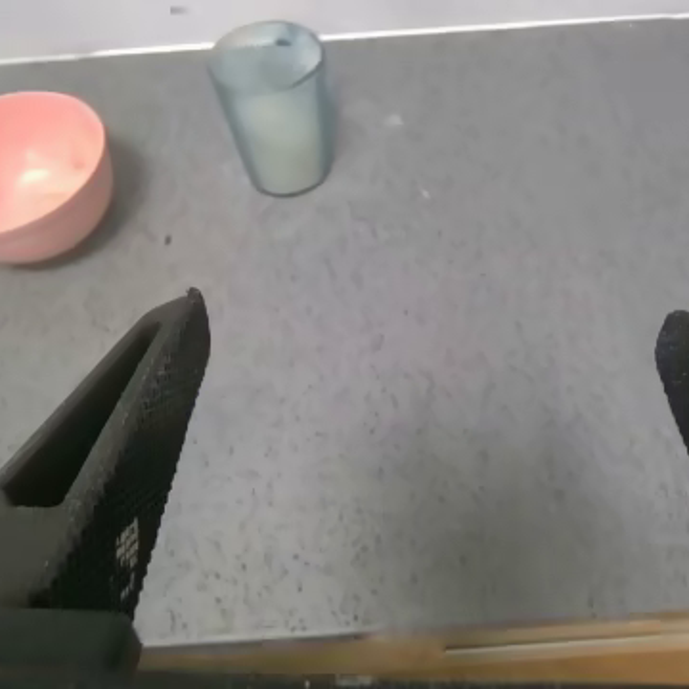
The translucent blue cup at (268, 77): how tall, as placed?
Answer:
10.7 cm
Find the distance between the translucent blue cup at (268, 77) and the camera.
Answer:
46.2 cm
